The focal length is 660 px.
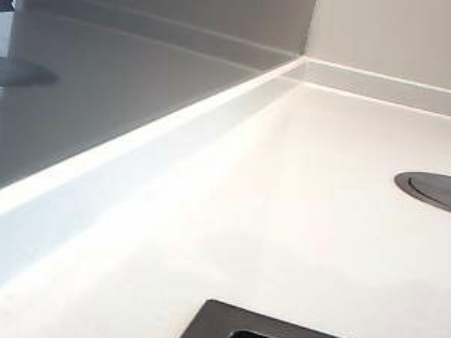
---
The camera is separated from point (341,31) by 49 in.
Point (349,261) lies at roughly 21 in from the camera.
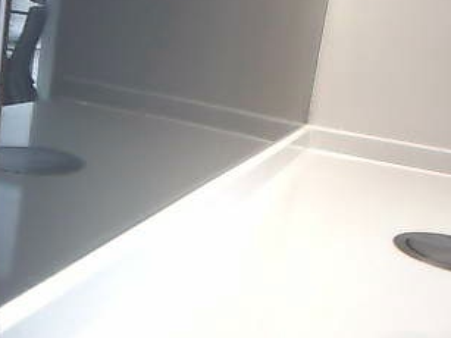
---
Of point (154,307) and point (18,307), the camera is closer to point (18,307).
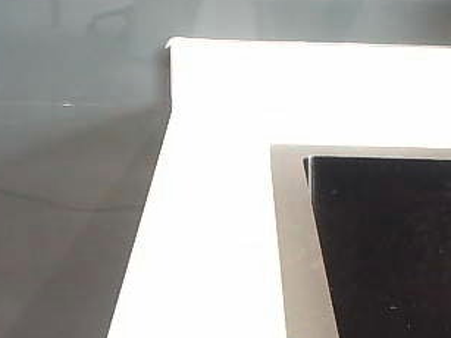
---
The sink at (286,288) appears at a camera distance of 13 in.
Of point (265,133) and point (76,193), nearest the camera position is point (265,133).
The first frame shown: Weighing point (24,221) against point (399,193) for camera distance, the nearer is point (24,221).
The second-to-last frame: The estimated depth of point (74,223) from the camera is 20 in.
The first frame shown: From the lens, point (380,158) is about 34 in away.
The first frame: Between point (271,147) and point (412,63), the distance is 21 in.
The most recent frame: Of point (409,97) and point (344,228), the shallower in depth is point (344,228).
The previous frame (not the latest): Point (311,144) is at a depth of 55 in.
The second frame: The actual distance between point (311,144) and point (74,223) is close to 37 in.
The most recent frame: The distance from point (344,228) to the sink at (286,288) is 8 in.
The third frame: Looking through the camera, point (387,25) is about 24 in away.
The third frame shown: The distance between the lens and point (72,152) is 26 in.
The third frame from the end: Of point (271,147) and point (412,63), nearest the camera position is point (271,147).
